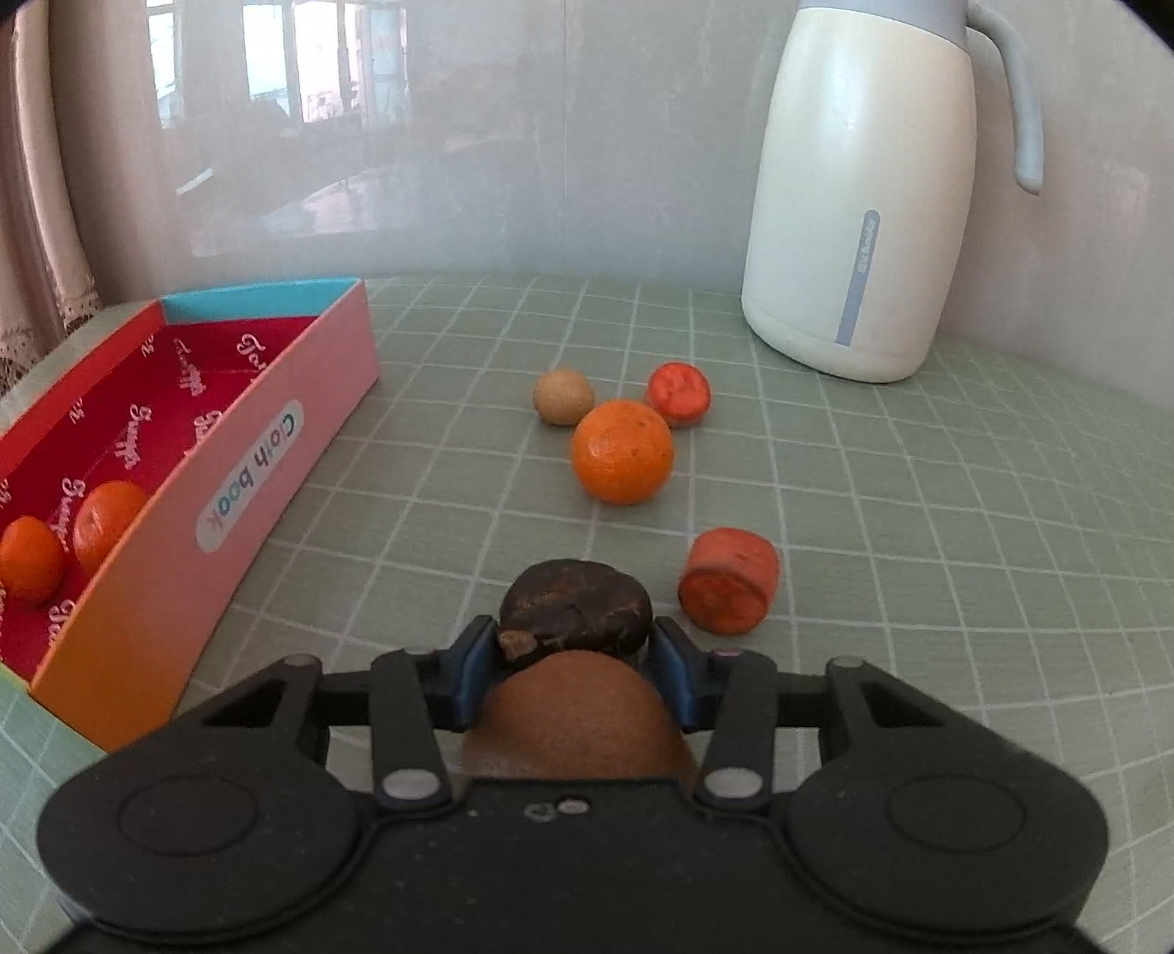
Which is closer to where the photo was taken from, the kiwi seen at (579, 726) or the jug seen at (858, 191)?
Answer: the kiwi
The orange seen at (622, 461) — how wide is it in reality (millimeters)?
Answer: approximately 38 mm
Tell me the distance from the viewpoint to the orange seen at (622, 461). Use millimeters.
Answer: approximately 191 mm
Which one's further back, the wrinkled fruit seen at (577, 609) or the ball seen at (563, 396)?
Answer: the ball
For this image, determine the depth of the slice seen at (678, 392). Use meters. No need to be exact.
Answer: approximately 0.24 m
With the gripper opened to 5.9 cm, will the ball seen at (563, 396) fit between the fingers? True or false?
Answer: true
